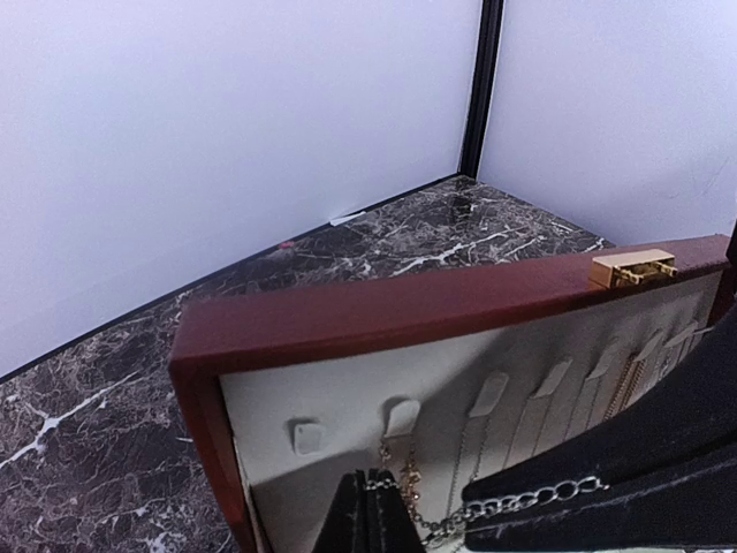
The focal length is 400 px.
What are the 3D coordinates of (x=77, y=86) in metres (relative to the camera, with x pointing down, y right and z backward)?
(-0.172, -0.254, -0.265)

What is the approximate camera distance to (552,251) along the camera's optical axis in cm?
52.7

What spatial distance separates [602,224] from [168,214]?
0.70 meters

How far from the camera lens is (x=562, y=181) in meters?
0.67

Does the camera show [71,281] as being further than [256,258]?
No

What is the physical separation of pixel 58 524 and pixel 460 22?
2.744 feet

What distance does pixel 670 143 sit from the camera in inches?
18.93

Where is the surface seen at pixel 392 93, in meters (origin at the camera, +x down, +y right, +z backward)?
(-0.279, 0.050, -0.556)

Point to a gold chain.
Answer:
(405, 490)

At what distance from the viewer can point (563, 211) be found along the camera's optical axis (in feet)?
2.25

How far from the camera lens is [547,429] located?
0.406 ft

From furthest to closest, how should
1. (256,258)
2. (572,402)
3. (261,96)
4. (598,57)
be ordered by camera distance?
1. (598,57)
2. (256,258)
3. (261,96)
4. (572,402)

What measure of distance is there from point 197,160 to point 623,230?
0.69 metres

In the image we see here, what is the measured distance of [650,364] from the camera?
0.428 ft

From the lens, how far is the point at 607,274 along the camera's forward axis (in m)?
0.09

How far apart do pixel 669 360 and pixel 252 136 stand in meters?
0.44

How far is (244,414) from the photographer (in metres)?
0.09

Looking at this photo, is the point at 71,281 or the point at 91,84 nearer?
the point at 91,84
